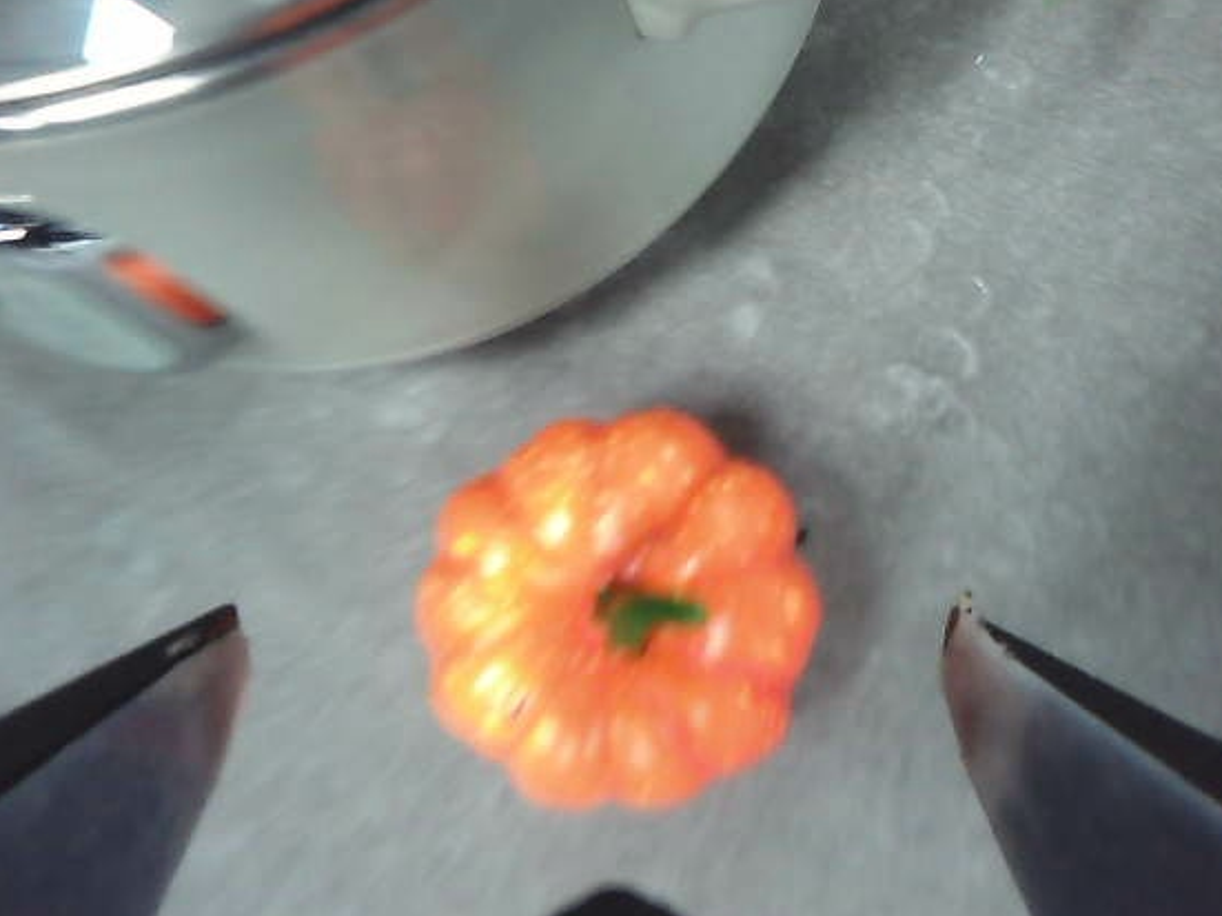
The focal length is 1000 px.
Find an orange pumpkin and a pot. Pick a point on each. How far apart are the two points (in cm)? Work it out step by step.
Orange pumpkin: pixel (622, 611), depth ~ 19.1 cm
Pot: pixel (258, 138), depth ~ 14.2 cm
Gap across the image ~ 9.2 cm
Depth gap = 19.1 - 14.2 = 4.9 cm
Total distance = sqrt(gap across the image**2 + depth gap**2) = sqrt(9.2**2 + 4.9**2) = 10.4 cm
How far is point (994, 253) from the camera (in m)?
0.247
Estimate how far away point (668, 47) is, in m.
0.170
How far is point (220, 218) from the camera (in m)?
0.159
